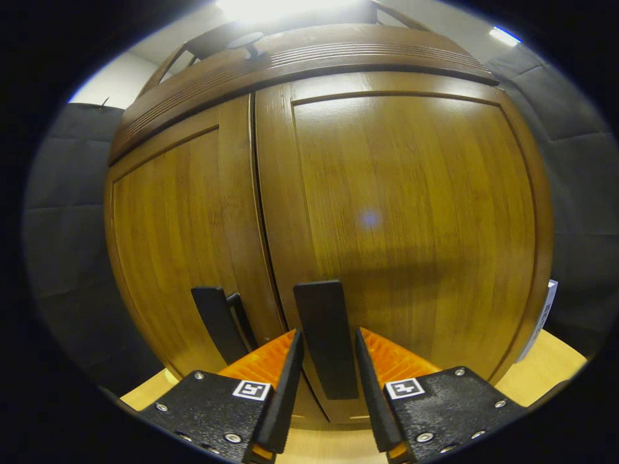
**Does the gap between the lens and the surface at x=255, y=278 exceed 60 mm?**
Yes.

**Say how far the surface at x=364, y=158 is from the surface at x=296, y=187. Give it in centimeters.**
5.6 cm.

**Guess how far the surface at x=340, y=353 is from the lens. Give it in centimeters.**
12.5 cm.

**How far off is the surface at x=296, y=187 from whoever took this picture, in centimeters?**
14.8 cm.

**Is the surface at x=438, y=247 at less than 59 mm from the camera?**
No.

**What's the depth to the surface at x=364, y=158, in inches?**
5.4 in.

